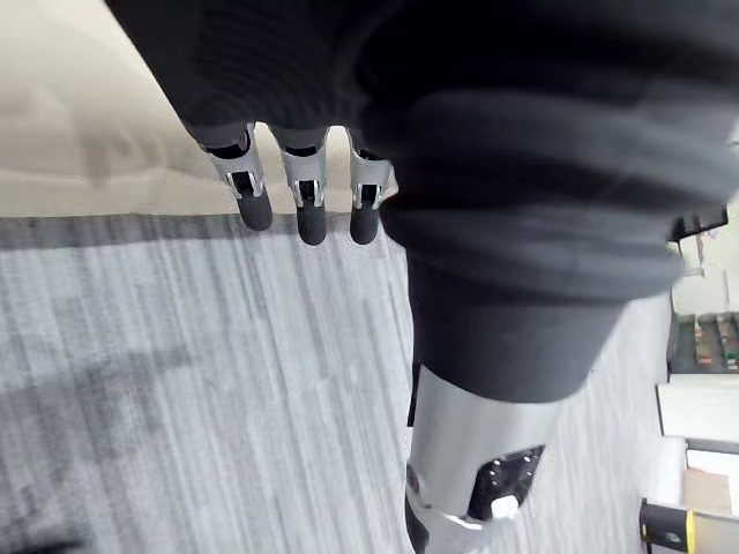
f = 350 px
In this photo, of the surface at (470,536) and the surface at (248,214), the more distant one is the surface at (248,214).
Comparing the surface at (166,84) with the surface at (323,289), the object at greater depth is the surface at (323,289).
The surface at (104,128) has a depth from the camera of 9.6 inches.
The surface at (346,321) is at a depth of 33.8 inches.
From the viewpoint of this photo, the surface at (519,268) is 2.1 inches away.
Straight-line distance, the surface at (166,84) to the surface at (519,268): 2.9 inches.
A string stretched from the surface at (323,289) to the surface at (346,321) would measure 3.9 inches.
